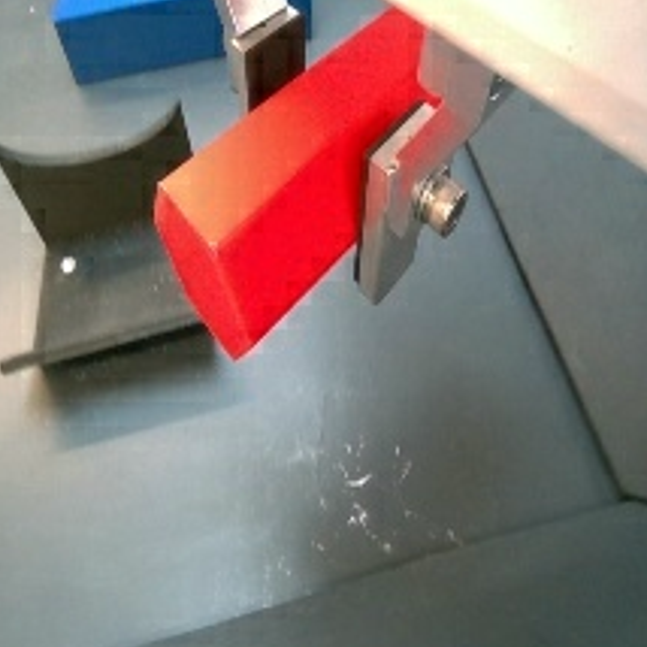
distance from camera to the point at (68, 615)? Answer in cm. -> That's 23.9 cm.
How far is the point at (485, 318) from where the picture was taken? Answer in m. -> The depth is 0.307 m.
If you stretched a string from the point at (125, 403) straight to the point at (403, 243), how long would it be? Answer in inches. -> Somewhere around 8.9 in.
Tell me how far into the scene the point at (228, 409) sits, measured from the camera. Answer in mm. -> I'd say 286 mm.
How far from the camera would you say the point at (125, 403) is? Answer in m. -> Its depth is about 0.290 m.
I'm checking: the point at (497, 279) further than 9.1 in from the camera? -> Yes
